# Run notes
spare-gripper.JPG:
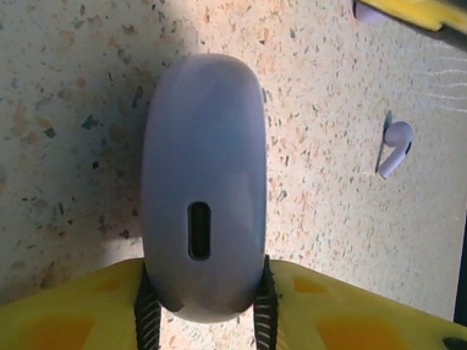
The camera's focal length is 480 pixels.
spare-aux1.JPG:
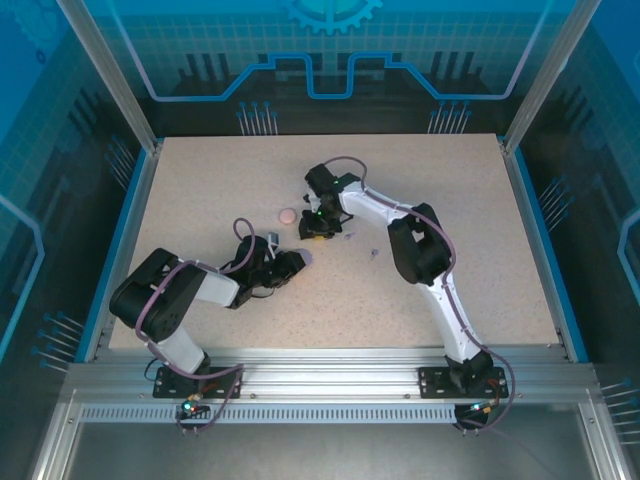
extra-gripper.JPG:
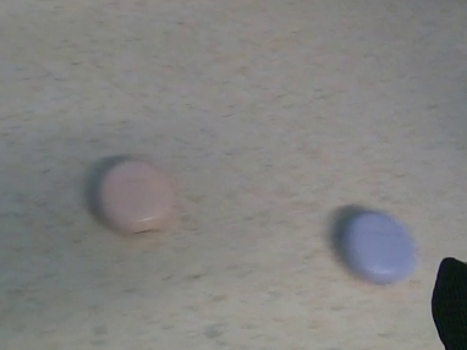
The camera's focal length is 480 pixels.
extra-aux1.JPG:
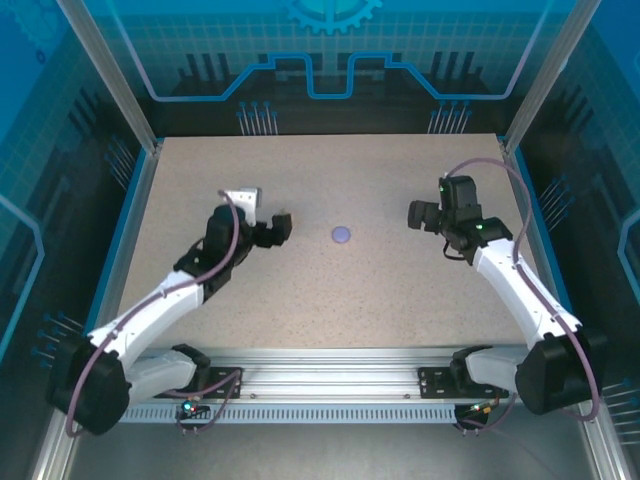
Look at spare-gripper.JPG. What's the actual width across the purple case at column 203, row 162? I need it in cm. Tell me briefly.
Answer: About 2.0 centimeters.
